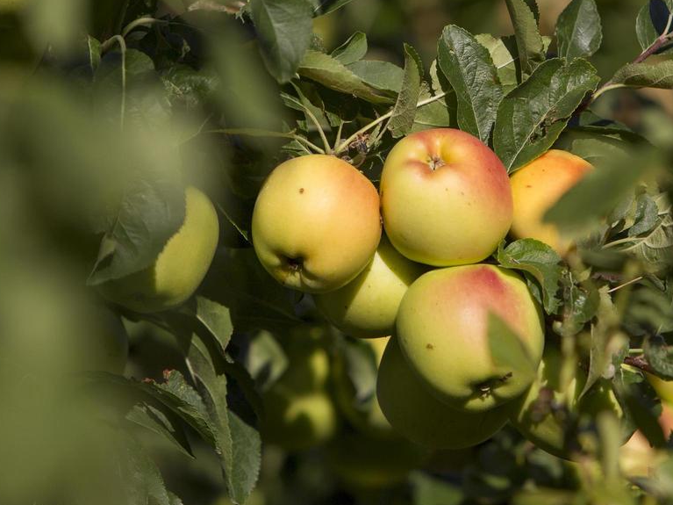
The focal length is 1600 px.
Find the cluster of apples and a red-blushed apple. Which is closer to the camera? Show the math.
Cluster of apples: pixel (423, 272), depth: about 83.8 cm
Red-blushed apple: pixel (472, 335), depth: about 75.3 cm
Compare the depths: 75.3 < 83.8
Closer: red-blushed apple
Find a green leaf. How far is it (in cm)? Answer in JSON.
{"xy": [283, 21], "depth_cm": 73.3}
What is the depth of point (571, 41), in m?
0.859
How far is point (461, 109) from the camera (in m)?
0.833
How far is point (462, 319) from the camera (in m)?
0.757
